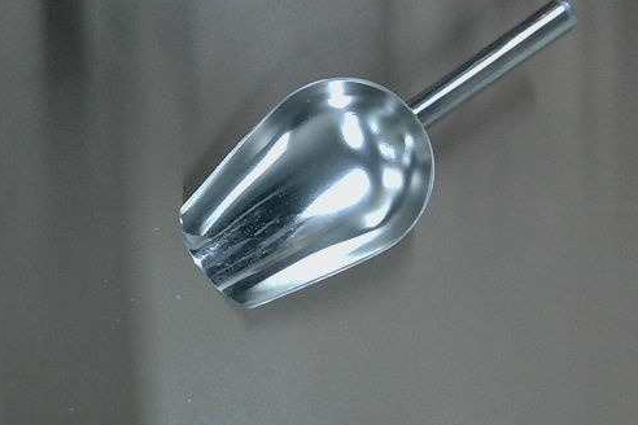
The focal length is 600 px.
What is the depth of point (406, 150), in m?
0.327
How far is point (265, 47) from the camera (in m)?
0.357
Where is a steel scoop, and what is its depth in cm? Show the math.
Pixel: (305, 192)
Opposite edges: (353, 78), (423, 210)
Apparent size = √((423 − 353)² + (210 − 78)²) = 149 px
Physical size ≈ 8.0 cm
Depth = focal length × physical size ÷ apparent size = 600 × 8.0 ÷ 149 = 32.2 cm
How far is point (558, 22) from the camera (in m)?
0.310
